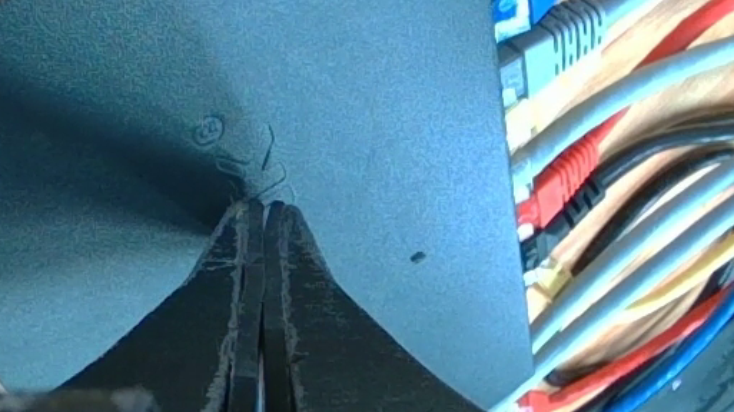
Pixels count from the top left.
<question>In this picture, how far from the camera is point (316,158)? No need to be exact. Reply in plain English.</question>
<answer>Seen from the camera, point (316,158) lies at a depth of 15 centimeters.</answer>
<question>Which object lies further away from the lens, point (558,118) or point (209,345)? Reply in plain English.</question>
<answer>Looking at point (558,118) and point (209,345), the one further back is point (558,118).</answer>
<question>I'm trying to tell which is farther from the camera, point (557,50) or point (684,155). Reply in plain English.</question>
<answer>Depth comparison of point (557,50) and point (684,155): the farther is point (684,155).</answer>
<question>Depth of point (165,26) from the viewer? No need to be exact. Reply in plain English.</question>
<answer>Along the camera's viewing axis, point (165,26) is 12 centimeters out.</answer>
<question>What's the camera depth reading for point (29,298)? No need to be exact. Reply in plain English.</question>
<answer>From the look of it, point (29,298) is 13 centimeters from the camera.</answer>
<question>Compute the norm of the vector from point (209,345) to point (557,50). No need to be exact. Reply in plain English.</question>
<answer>The Euclidean distance from point (209,345) to point (557,50) measures 12 centimeters.</answer>
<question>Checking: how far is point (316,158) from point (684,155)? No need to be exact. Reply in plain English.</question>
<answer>Point (316,158) and point (684,155) are 19 centimeters apart.</answer>
